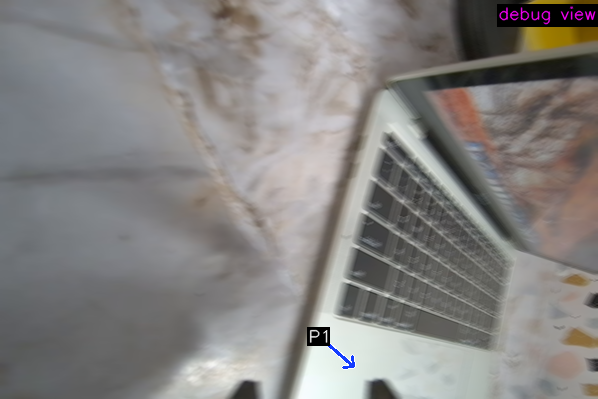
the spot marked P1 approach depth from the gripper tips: 49 millimeters
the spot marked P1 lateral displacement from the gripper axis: right: 21 millimeters
